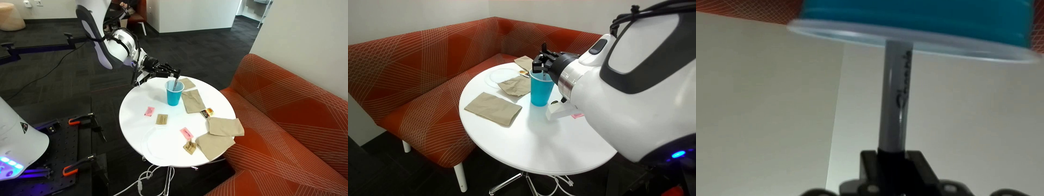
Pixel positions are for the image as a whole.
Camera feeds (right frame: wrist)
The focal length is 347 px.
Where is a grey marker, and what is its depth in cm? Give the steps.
Pixel: (894, 98)
Endpoints: (882, 96), (908, 97)
Size in the image = √((908 - 882)² + (97 - 96)²) = 26 px
Real size ≈ 1.1 cm
Depth = focal length · real size / size in the image = 347 · 1.1 / 26 = 14.7 cm
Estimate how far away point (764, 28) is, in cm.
131.4
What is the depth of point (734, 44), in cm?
125.9
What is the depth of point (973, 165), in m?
1.200
